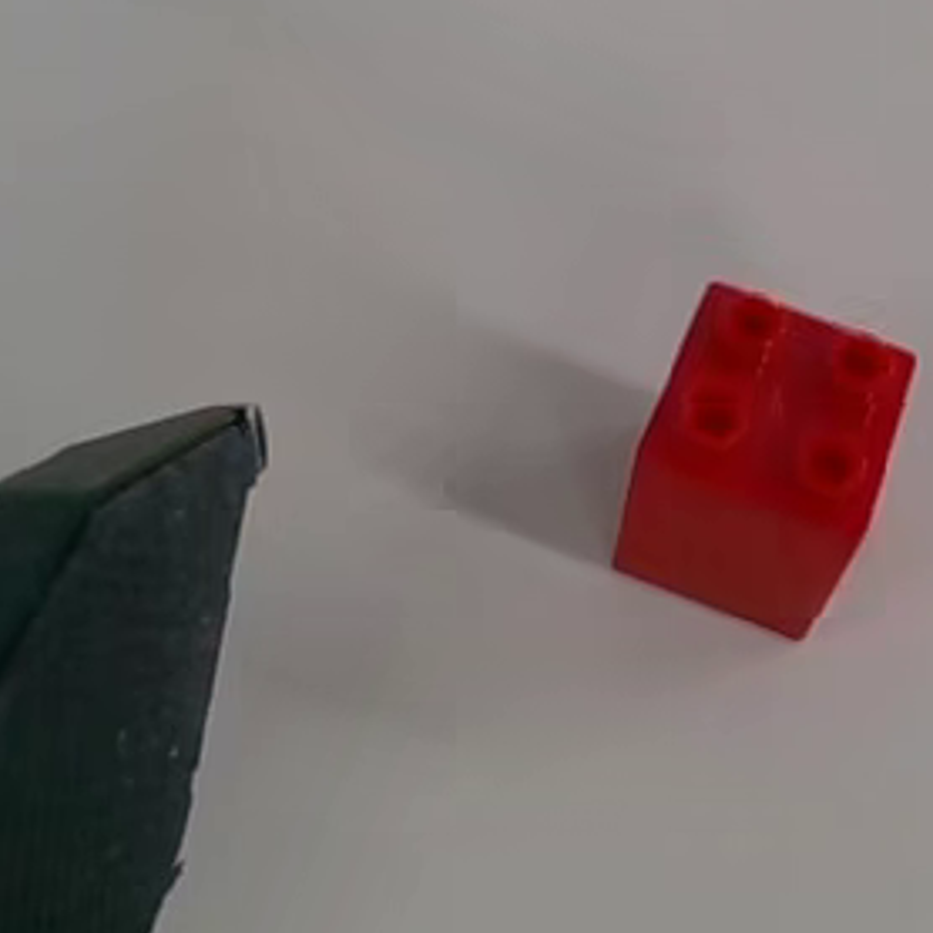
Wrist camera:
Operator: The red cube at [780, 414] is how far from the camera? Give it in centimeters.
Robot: 16.8cm
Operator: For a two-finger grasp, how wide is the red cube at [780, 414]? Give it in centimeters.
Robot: 2.9cm
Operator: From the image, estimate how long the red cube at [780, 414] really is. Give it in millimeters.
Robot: 42mm
